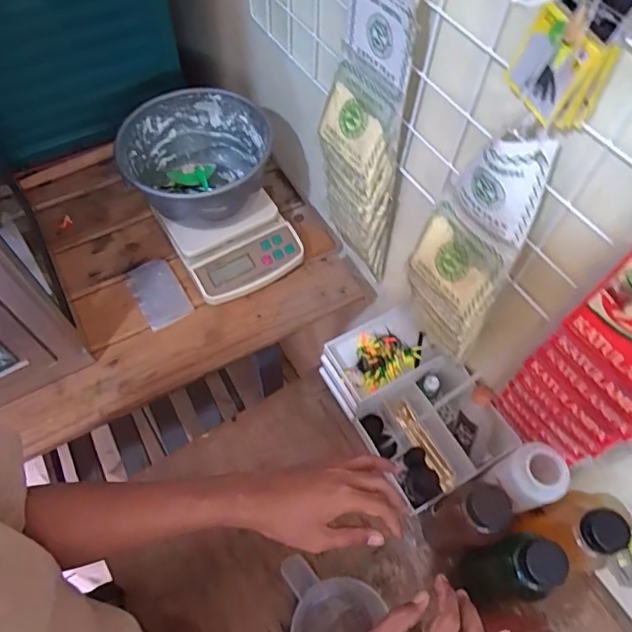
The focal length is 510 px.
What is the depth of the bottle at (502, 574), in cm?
55.1
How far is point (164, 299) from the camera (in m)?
0.72
